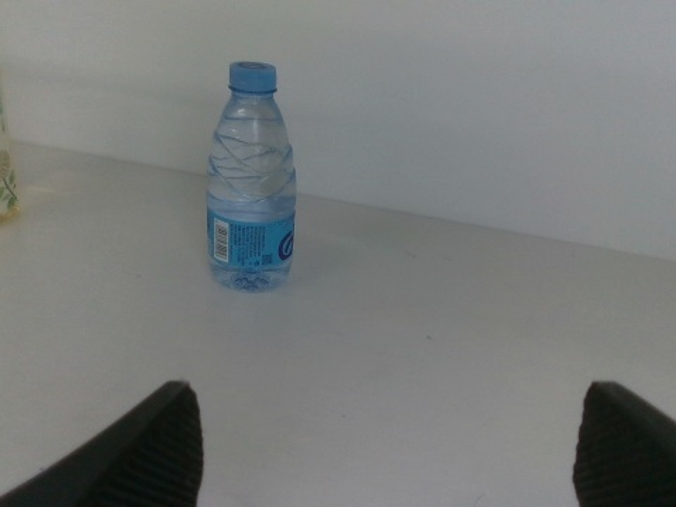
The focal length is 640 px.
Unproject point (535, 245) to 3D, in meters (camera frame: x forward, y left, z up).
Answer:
(0.618, -0.194, 0.008)

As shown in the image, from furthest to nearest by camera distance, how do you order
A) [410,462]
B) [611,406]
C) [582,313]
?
[582,313] → [410,462] → [611,406]

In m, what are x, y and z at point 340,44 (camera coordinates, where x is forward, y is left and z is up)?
(0.600, -0.002, 0.196)

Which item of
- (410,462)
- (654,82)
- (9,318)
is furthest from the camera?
(654,82)

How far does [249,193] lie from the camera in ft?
1.461

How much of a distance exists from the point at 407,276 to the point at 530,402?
6.52 inches

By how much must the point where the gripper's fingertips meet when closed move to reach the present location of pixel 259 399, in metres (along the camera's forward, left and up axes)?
(0.263, 0.057, -0.055)

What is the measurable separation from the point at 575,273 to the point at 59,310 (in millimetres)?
425

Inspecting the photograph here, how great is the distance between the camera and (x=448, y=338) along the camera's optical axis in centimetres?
45.7

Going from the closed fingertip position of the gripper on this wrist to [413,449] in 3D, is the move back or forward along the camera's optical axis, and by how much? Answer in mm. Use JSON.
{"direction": "forward", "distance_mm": 237}

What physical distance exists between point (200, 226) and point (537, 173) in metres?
0.322

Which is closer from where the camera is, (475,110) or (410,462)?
(410,462)

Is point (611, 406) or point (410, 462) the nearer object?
point (611, 406)

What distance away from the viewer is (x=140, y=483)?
0.091m

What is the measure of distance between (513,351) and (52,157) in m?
0.512

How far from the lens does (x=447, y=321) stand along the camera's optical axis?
18.82 inches

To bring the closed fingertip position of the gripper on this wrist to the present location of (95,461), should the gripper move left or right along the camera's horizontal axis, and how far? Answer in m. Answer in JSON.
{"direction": "left", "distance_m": 0.043}

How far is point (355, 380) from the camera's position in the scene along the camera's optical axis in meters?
0.405

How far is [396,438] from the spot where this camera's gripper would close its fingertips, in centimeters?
25.6

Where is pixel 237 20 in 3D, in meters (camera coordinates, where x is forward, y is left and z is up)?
(0.614, 0.096, 0.222)

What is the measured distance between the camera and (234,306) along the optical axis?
46.9 cm

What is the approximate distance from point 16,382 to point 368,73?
0.398m

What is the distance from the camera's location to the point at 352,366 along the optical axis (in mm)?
418

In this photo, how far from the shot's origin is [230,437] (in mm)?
352

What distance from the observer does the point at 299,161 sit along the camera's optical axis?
2.177 ft

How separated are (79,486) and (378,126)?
1.874ft

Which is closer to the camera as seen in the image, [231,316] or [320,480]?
[320,480]
